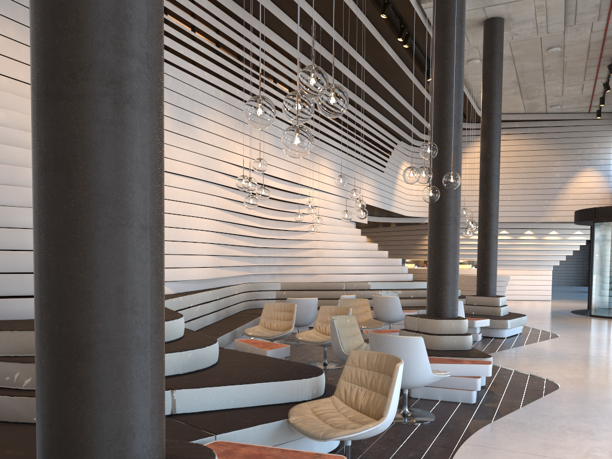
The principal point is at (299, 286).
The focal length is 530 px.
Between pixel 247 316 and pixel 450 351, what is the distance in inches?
168

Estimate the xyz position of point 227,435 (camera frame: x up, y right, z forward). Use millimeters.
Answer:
(-883, -428, 3111)

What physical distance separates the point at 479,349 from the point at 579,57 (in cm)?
827

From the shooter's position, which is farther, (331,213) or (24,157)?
(331,213)

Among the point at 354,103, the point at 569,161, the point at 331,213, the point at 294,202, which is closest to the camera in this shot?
the point at 294,202

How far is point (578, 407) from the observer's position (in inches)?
198

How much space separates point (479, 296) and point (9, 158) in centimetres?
840

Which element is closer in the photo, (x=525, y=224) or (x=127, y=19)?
(x=127, y=19)

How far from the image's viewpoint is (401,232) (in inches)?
795

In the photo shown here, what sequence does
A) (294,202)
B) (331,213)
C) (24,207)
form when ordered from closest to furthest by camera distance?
(24,207)
(294,202)
(331,213)

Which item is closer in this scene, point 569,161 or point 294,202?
point 294,202

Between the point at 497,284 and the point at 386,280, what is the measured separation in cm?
739

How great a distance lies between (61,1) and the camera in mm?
1405

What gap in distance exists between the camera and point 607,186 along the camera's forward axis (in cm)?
1682

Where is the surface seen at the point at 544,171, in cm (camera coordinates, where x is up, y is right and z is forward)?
(377, 800, 1722)

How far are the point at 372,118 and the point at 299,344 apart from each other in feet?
26.7

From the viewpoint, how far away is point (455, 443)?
4.02m

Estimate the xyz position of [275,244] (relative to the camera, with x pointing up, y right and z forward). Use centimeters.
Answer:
(86, -49, 1067)

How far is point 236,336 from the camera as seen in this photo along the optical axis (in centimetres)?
773

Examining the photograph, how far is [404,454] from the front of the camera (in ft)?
12.4

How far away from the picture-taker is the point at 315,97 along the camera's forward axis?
2834 mm

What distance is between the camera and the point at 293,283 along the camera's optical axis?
11.2 meters

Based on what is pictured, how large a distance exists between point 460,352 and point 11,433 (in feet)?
14.9
